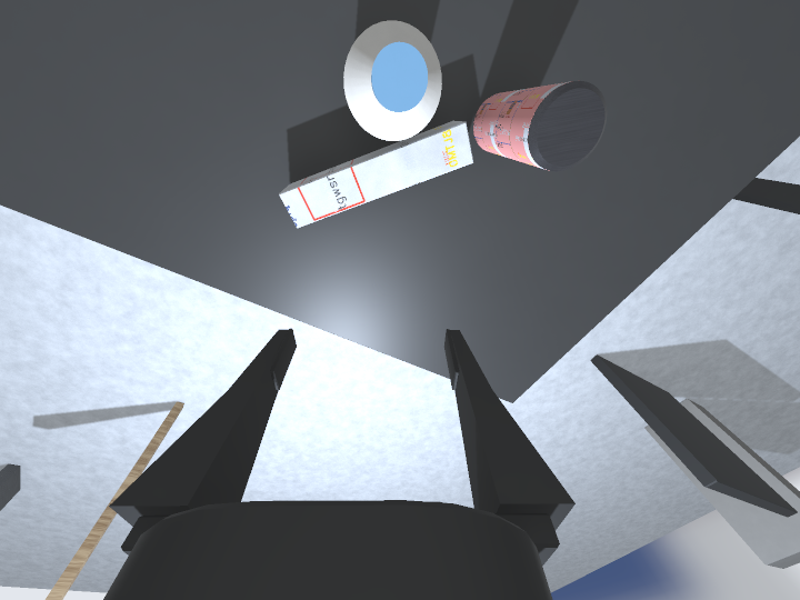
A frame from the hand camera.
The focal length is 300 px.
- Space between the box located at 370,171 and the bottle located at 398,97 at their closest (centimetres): 1.0 cm
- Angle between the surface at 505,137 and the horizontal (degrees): 90°
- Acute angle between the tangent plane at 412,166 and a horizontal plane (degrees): 0°
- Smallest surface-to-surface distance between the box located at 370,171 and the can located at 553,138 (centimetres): 1.7 cm
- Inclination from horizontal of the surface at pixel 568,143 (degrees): 0°
